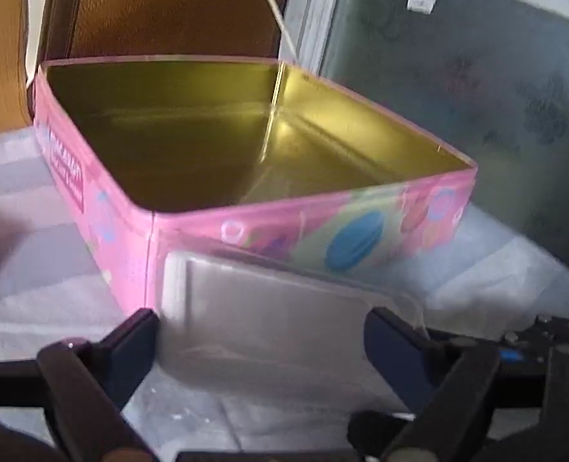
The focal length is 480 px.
Tell me the distance from the camera to the open pink tin at column 155, row 240.
[A] 9.3 inches
[B] 5.4 inches
Answer: A
Tell me the distance from the camera to the spot at column 201, row 18.
[A] 5.2 inches
[B] 23.1 inches
[C] 11.0 inches
Answer: B
Tell me the distance from the camera to the white cloth at column 32, row 279.
[A] 18.7 inches
[B] 10.7 inches
Answer: B
Tell me the distance from the camera to the spot at column 410, row 56.
[A] 13.1 inches
[B] 24.0 inches
Answer: B
